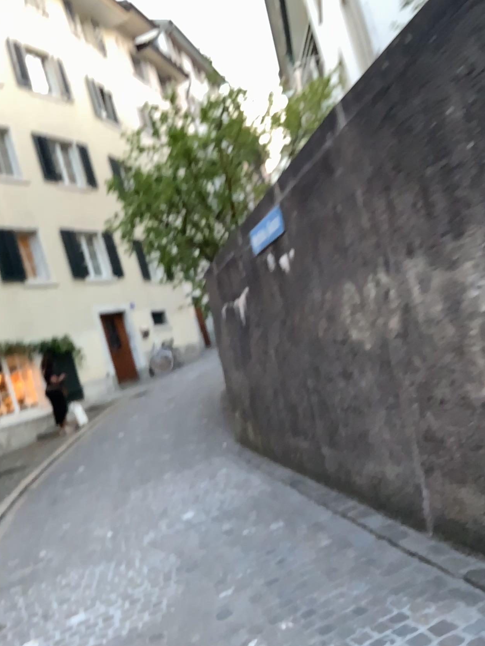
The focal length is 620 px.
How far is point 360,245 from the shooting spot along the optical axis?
3.56 m

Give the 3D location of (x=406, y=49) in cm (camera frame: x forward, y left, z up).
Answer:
(284, -75, 126)

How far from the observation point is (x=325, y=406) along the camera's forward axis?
14.7ft

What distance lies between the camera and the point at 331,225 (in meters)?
3.88

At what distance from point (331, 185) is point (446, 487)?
1.87 meters

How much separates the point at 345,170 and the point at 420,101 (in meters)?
0.80

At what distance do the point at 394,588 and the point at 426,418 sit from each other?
842mm

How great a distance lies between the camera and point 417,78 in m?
2.78

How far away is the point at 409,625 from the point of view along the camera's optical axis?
8.43ft

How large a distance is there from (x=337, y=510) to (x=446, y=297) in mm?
1922

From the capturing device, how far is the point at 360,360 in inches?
150

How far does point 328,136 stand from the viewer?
12.3 ft

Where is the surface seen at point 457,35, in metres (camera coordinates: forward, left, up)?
(2.50, -0.88, 1.17)

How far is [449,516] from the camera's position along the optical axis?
312cm

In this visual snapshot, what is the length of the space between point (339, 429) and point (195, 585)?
1405mm

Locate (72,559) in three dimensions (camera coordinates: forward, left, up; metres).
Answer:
(4.76, 1.31, -1.81)

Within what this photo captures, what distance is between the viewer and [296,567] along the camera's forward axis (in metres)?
3.47
